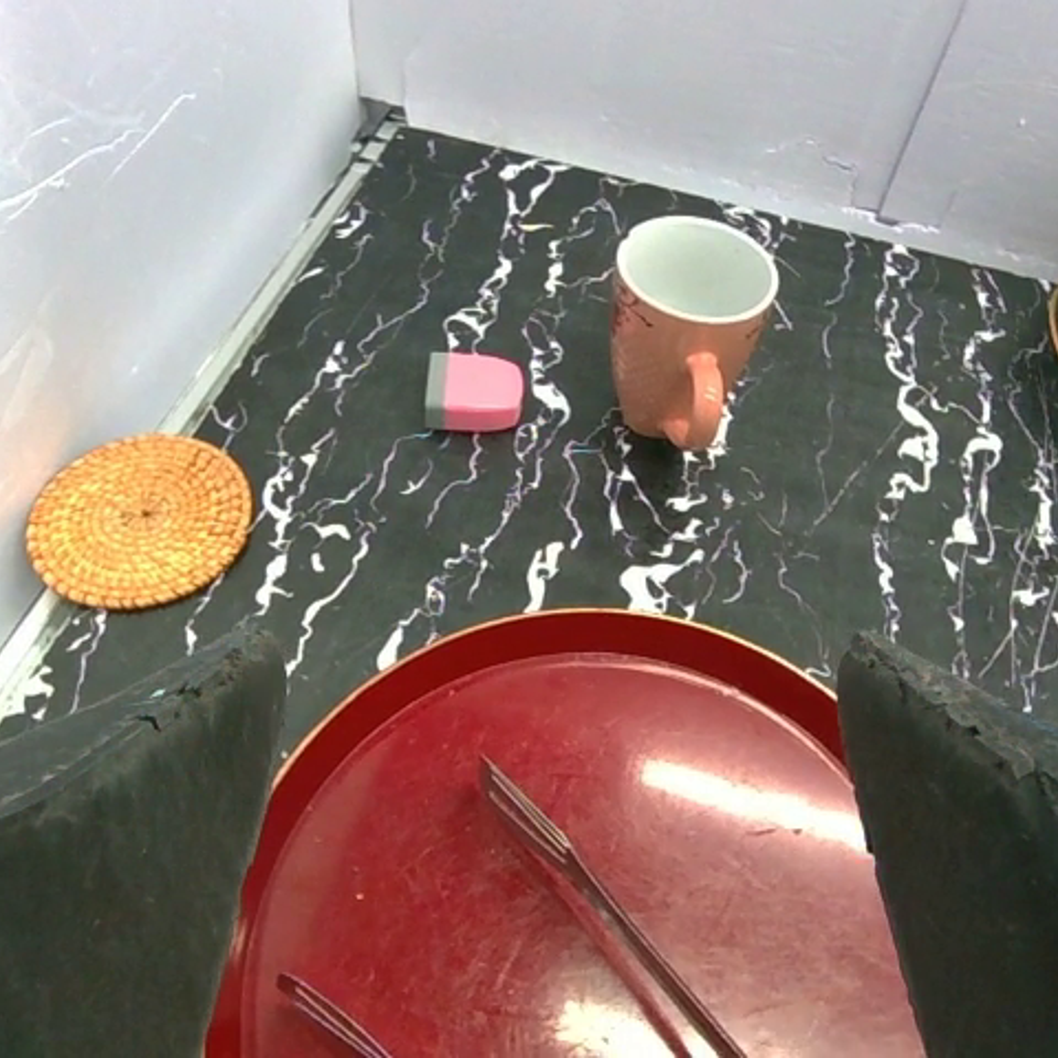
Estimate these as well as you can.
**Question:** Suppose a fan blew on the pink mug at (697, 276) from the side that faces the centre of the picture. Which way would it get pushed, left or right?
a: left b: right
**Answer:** b

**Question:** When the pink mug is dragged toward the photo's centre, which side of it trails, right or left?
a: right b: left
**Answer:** a

